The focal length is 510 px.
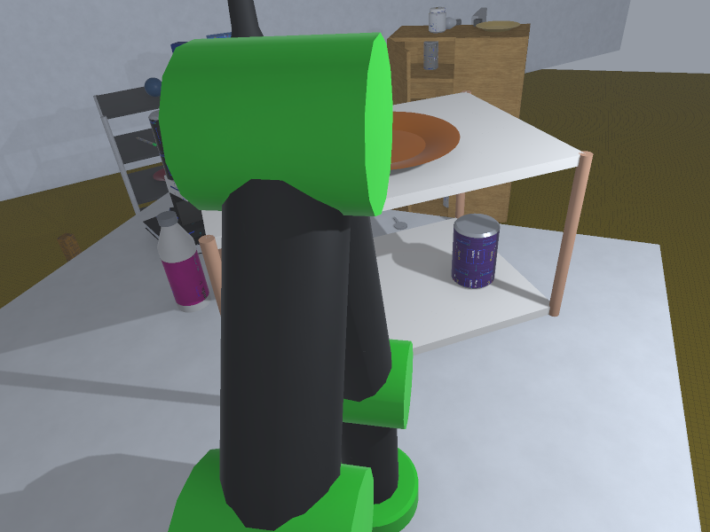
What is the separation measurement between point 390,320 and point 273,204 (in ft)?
2.02

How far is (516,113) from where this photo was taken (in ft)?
7.28

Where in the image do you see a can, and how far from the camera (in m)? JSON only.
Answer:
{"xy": [475, 250], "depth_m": 0.814}

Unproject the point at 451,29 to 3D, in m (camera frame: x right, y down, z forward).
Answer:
(0.430, -1.057, 2.261)

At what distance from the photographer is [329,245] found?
226mm

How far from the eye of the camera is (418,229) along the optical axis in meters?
1.03

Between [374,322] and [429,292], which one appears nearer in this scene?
[374,322]

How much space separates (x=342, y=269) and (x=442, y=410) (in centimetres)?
50.0

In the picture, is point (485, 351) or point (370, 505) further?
point (485, 351)

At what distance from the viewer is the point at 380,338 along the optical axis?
376mm

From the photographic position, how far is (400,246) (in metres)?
0.98

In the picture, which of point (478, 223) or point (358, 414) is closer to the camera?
point (358, 414)

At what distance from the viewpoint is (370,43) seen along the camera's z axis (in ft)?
0.66

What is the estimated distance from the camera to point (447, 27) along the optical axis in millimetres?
2254

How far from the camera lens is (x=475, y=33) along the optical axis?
7.109 feet

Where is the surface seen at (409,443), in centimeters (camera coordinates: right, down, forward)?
(6.9, 22.6, 64.3)

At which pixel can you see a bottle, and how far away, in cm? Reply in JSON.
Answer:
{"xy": [182, 264], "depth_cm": 83.4}

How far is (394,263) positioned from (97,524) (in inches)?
23.50

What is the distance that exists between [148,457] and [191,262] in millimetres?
317
